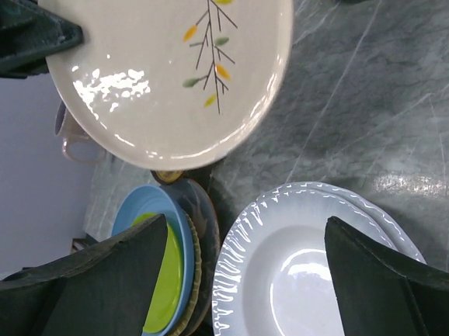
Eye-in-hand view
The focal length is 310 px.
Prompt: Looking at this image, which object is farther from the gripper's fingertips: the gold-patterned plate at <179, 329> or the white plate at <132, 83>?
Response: gold-patterned plate

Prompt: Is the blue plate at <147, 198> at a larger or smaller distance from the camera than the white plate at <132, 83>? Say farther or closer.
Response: farther

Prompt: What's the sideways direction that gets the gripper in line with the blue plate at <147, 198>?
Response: left

